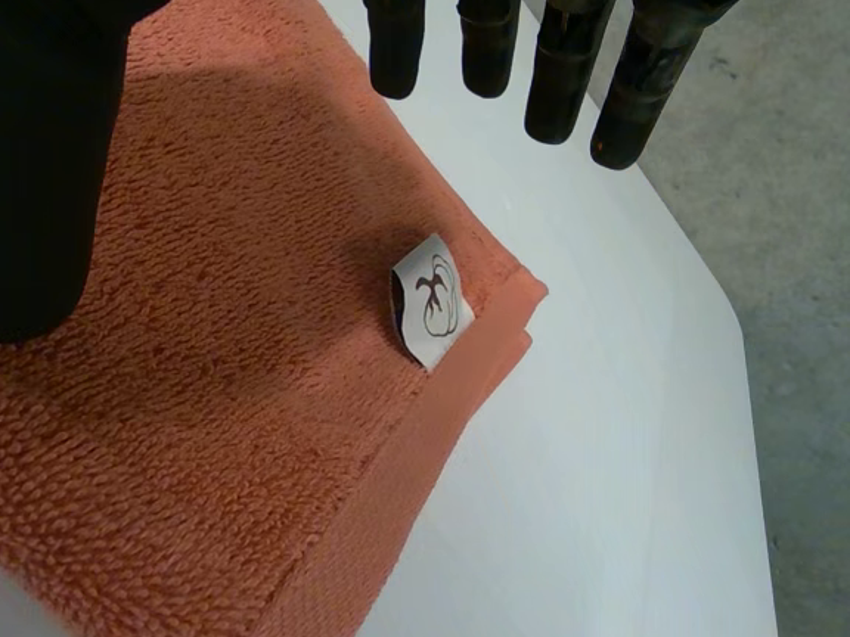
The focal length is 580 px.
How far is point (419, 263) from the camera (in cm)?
18.4
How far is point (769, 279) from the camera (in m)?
0.599
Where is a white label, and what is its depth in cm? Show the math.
Position in the image: (430, 301)
Endpoints: (410, 253), (445, 352)
Apparent size = sqrt((445 - 410)^2 + (352 - 253)^2) = 105 px
True size: about 3.3 cm
Depth = focal length * true size / apparent size = 580 * 3.3 / 105 = 18.2 cm
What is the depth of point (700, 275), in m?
0.570
